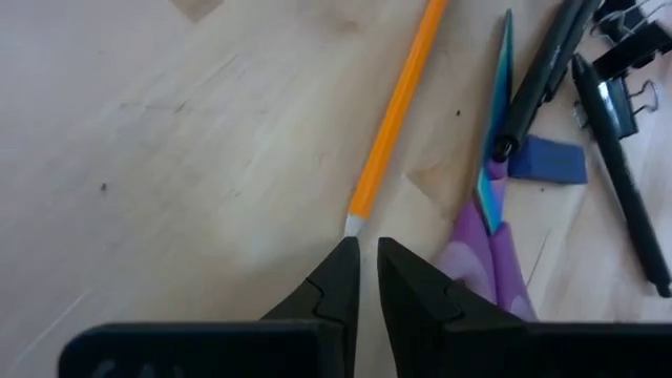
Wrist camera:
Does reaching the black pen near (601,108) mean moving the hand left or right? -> right
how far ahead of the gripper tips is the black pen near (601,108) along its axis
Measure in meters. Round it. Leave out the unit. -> 0.09
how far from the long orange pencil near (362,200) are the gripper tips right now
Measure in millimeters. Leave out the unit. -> 18
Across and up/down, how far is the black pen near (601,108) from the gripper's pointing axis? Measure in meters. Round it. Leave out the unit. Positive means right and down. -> (0.13, -0.04)
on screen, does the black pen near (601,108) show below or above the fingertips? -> above
